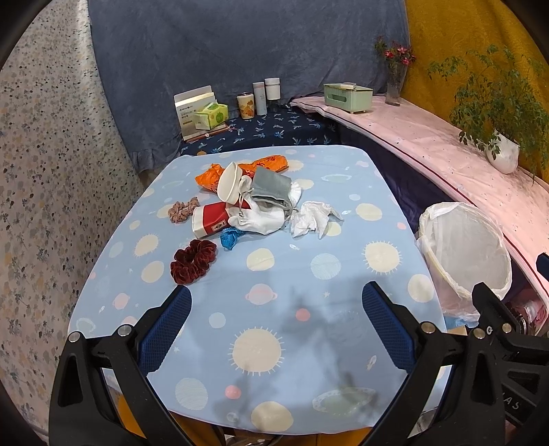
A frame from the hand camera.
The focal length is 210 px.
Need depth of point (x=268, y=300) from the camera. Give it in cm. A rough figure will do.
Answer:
28 cm.
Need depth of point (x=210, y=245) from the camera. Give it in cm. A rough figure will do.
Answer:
33 cm.
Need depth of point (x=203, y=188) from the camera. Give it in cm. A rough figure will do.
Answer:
50 cm.
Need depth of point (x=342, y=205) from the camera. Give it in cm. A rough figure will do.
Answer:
40 cm.
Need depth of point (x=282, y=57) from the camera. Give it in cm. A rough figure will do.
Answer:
87 cm.
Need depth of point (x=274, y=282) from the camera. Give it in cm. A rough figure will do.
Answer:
30 cm.
